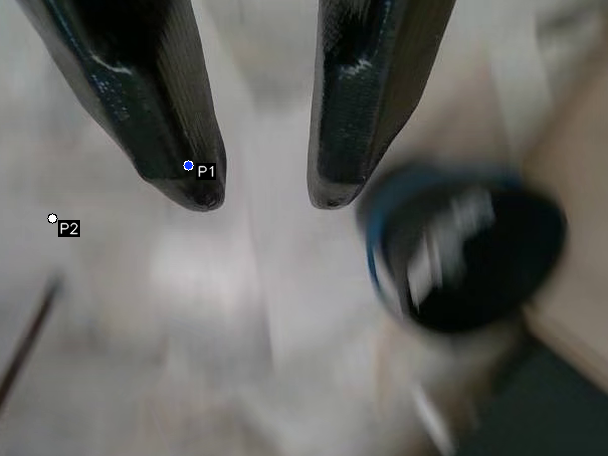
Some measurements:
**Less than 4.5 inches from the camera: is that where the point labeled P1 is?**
yes

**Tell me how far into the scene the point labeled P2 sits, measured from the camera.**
29.8 inches

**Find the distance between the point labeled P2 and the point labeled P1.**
32.3 inches

